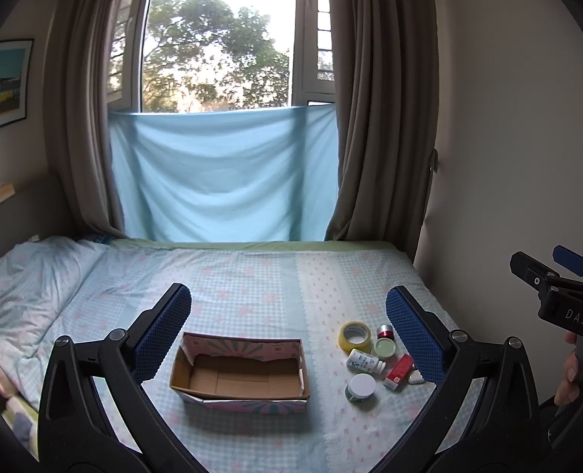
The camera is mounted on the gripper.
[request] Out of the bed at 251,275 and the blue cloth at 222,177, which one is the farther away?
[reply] The blue cloth.
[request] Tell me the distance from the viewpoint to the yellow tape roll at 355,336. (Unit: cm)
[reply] 67.2 centimeters.
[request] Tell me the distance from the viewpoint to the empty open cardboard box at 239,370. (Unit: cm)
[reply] 55.7 centimeters.
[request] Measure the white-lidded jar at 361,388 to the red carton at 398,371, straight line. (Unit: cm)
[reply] 12.5 centimeters.
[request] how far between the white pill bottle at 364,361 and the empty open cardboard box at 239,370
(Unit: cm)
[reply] 34.1 centimeters.
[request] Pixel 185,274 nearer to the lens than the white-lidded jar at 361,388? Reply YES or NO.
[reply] NO.
